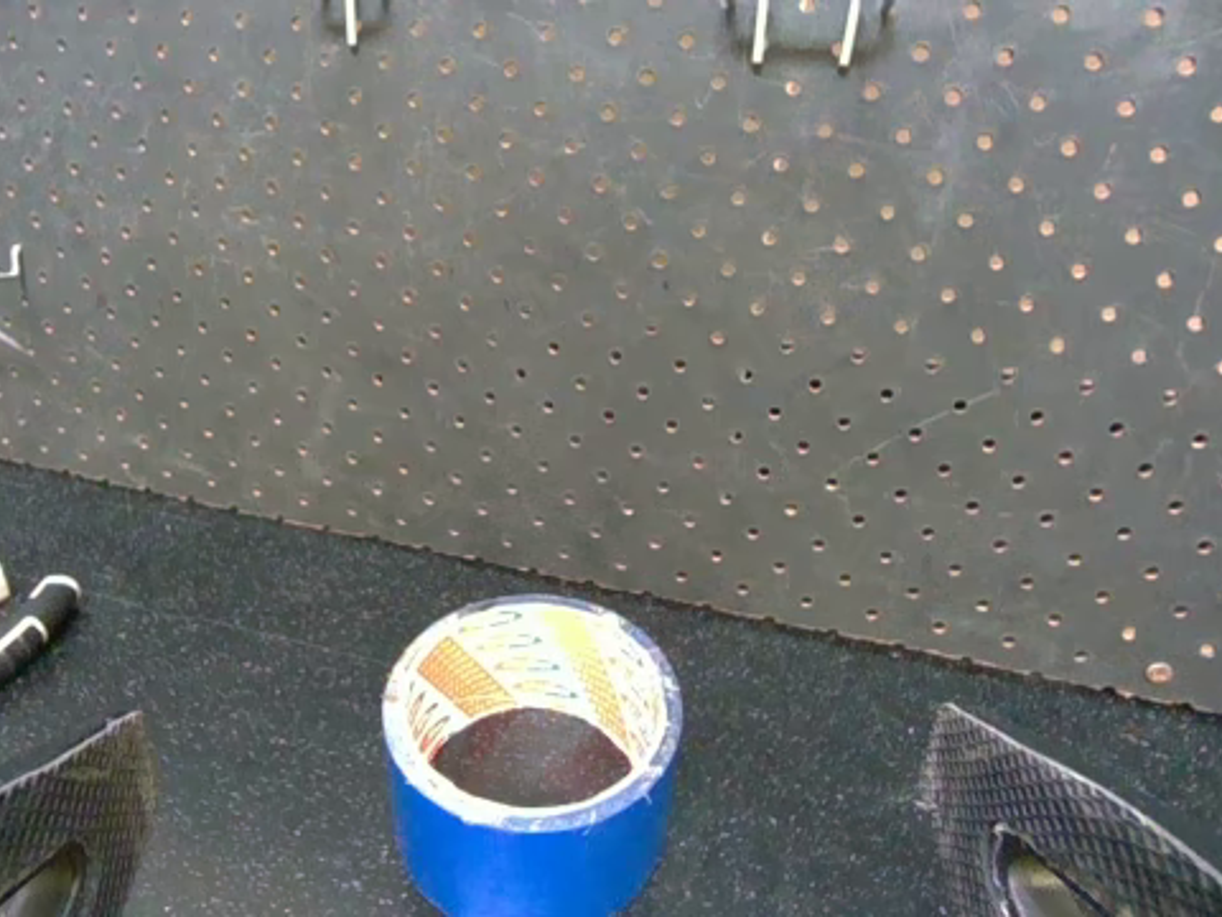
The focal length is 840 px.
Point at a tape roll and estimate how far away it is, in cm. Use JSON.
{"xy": [530, 661], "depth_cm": 27.5}
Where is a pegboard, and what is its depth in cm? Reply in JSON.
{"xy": [795, 342], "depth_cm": 31.6}
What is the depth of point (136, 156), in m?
0.37
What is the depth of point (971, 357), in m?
0.30
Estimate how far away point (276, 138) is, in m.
0.35
